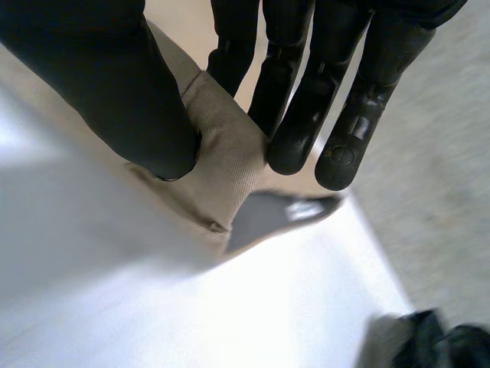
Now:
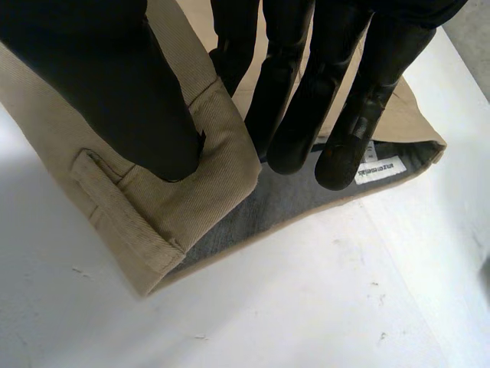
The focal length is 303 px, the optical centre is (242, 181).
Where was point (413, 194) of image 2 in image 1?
[238, 343]
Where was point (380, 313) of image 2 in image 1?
out of view
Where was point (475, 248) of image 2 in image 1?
out of view
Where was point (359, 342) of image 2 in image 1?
out of view
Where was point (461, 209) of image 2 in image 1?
[310, 337]
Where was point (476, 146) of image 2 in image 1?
[331, 235]
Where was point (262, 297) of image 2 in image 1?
out of view
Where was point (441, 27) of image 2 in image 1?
hidden
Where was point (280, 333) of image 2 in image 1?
out of view
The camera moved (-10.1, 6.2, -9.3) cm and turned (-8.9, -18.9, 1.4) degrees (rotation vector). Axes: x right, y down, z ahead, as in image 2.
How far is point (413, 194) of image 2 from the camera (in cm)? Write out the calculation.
Match in image 1: (238, 343)
Lens distortion: small
With the camera's turn undone = (238, 343) rotated by (8.9, 18.9, -1.4) degrees = (342, 292)
Shift in y = 292 - 194 = 98 px
Pixels from centre = 292 - 181 = 111 px
Depth = (focal length * move down - pixels from centre * move ahead) / shift = (303 * 6.2 - 111 * (-9.3)) / 98 = (1878.6 - (-1032.3)) / 98 = 2910.9 / 98 = 29.7 cm
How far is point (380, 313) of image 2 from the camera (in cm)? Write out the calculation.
Match in image 1: out of view, so can't triangulate
Depth ≈ 21.2 cm
